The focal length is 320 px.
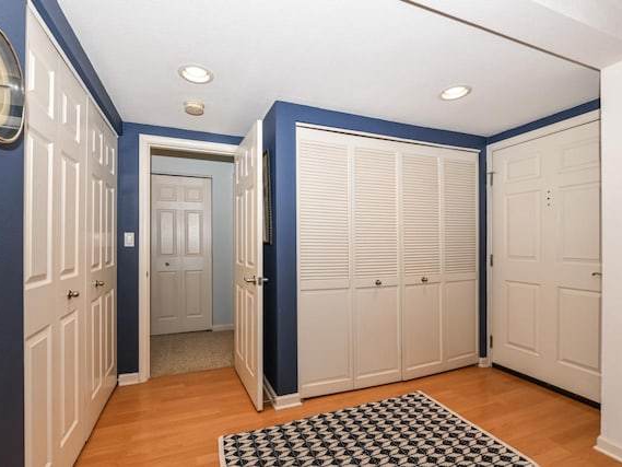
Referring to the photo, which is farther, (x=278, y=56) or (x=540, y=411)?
(x=540, y=411)

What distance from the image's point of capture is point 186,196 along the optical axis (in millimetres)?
4268

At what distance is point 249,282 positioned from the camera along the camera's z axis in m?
2.29

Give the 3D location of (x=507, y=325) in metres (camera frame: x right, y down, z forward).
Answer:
(1.78, 0.83, 2.88)

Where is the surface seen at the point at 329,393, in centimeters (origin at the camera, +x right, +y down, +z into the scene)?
(14, 122, 243)

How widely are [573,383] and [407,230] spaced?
166 centimetres

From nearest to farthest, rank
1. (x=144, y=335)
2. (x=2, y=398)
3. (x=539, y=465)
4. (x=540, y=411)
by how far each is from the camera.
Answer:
(x=2, y=398), (x=539, y=465), (x=540, y=411), (x=144, y=335)

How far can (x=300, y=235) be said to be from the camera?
7.69ft

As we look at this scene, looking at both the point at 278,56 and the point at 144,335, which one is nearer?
the point at 278,56

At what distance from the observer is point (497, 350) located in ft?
9.73

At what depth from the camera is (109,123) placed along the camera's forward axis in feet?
7.68

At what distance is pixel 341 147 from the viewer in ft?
8.16

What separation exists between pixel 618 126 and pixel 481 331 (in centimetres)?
202

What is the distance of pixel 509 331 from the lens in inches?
113

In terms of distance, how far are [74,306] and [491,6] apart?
7.60 feet

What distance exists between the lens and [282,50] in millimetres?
1668

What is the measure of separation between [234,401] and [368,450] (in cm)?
107

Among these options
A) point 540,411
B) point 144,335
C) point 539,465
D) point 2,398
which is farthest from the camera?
point 144,335

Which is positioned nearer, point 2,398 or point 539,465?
point 2,398

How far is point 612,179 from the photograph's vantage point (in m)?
1.72

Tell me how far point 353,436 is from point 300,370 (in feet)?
1.93

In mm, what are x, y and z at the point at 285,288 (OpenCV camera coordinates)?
(-182, 394, 2286)

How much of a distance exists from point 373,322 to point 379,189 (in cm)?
108
